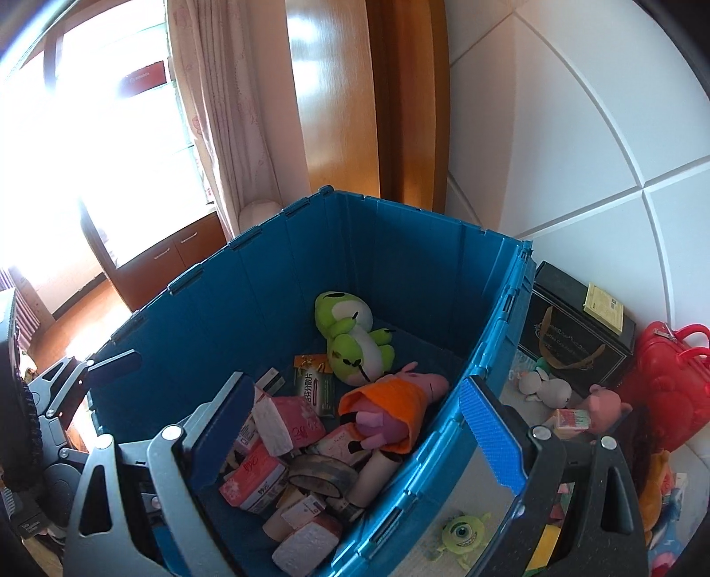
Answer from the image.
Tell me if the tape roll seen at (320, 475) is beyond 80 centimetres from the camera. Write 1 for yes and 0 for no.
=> 0
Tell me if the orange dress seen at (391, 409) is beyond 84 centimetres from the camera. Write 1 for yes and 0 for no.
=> 0
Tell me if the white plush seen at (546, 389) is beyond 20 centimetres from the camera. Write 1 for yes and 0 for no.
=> 1
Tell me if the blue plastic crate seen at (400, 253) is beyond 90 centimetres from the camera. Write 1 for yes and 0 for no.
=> 0
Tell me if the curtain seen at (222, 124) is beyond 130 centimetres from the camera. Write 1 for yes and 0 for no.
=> 0
